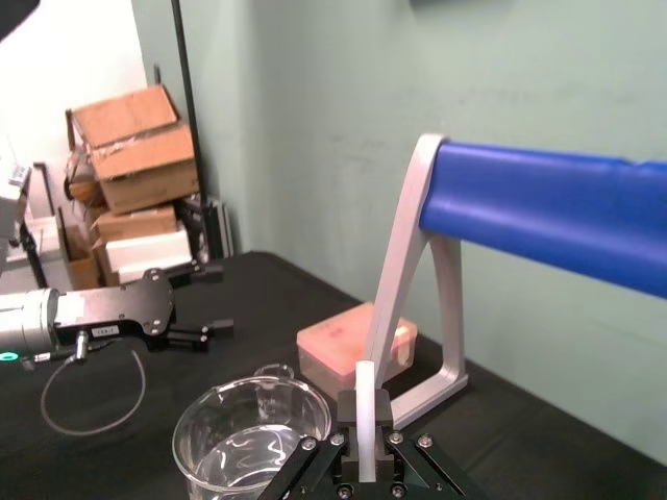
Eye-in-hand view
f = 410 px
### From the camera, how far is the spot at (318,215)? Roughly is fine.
4 ft

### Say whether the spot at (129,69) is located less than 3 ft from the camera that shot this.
no

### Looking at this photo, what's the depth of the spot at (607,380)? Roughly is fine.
2 ft

